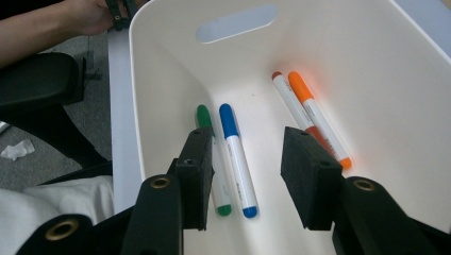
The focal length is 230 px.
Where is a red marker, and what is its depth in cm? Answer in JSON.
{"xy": [287, 100], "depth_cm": 28.8}
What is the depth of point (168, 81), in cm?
22.5
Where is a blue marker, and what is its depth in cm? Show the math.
Pixel: (237, 154)
Opposite edges: (222, 104), (252, 217)
Apparent size = √((252 − 222)² + (217 − 104)²) = 117 px
True size ≈ 13.4 cm
Depth = focal length × true size ÷ apparent size = 230 × 13.4 ÷ 117 = 26.3 cm
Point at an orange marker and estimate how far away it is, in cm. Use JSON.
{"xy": [317, 120], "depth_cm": 26.3}
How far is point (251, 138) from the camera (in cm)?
27.8
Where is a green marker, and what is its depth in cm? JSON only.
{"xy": [205, 117], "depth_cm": 27.7}
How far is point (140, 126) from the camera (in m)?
0.137
